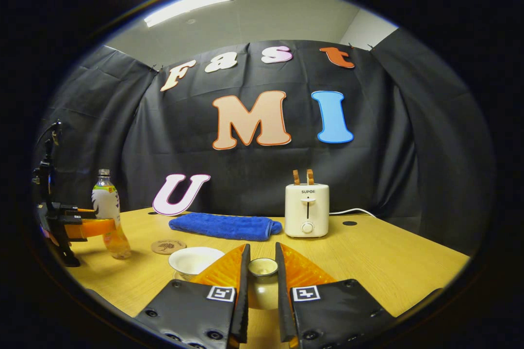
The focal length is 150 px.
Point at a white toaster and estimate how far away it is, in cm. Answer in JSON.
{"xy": [307, 210], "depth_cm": 42.0}
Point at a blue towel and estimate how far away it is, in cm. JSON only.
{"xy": [226, 226], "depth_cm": 48.0}
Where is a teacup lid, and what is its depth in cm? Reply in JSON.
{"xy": [262, 284], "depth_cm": 8.0}
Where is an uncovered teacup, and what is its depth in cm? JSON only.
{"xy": [195, 261], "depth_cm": 20.2}
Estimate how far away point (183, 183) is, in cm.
87.5
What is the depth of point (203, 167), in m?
0.836
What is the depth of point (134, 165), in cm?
82.8
